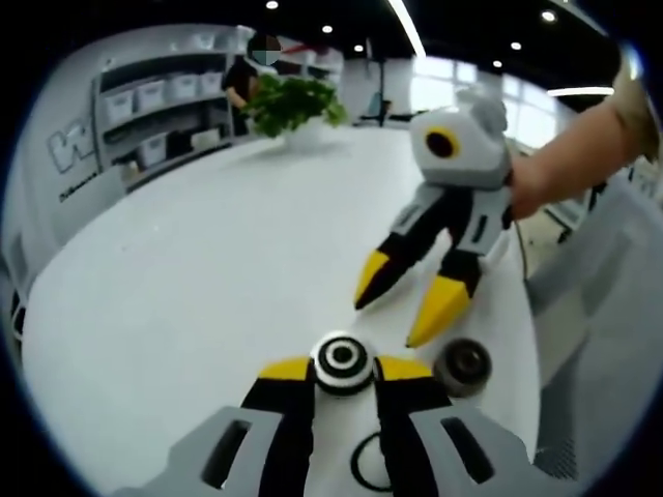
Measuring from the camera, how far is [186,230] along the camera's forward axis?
0.295m

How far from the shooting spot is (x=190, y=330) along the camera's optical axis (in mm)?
155

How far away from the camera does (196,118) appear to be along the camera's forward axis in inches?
71.01

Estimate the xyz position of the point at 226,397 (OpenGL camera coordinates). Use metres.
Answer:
(-0.078, -0.099, -0.114)

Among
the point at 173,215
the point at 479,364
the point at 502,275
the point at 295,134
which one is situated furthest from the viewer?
the point at 295,134

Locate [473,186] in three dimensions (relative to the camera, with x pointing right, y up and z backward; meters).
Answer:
(0.107, 0.053, -0.145)

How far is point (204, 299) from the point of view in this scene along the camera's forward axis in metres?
0.185

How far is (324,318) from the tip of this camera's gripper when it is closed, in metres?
0.060

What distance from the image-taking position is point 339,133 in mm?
1175

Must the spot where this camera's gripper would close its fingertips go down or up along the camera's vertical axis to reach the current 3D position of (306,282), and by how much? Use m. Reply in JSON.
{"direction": "up", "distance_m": 0.031}

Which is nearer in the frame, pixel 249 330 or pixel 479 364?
pixel 479 364

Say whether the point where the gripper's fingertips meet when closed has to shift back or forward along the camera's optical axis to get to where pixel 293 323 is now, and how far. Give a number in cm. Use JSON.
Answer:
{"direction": "forward", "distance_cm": 5.3}

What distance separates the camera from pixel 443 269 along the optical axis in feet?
0.422

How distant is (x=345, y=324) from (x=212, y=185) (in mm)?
494

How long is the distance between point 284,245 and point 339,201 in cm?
13.9

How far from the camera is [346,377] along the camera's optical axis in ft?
0.379

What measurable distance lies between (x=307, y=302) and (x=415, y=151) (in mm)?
158

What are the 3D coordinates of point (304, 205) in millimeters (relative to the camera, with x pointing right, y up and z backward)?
(-55, 77, -341)

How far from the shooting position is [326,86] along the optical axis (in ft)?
1.887

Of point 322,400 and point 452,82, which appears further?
point 452,82

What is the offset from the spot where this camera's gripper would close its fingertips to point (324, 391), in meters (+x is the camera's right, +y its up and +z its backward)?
(-0.013, -0.031, -0.006)

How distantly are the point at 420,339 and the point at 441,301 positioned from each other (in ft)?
0.083

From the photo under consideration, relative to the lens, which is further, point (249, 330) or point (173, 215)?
point (173, 215)

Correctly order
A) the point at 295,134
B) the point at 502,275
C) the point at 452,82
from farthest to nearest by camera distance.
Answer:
the point at 452,82 → the point at 295,134 → the point at 502,275

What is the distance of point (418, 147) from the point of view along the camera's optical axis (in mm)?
153

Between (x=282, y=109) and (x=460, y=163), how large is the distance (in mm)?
647

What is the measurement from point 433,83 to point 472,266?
5.204 meters
